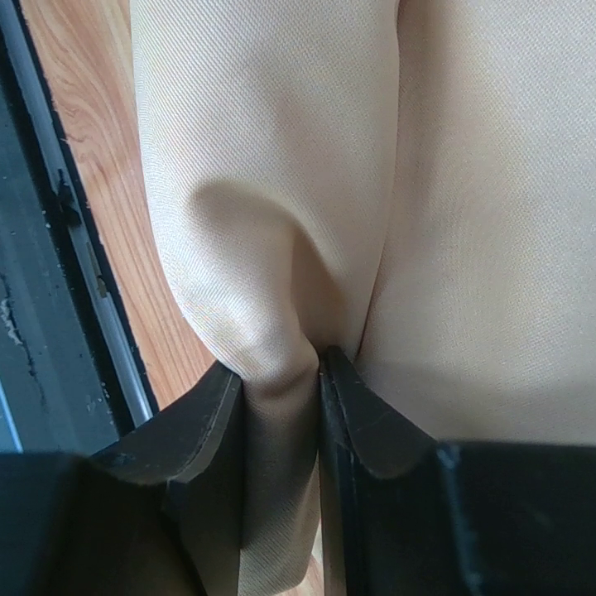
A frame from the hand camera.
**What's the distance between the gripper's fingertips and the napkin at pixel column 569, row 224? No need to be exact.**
approximately 8 cm

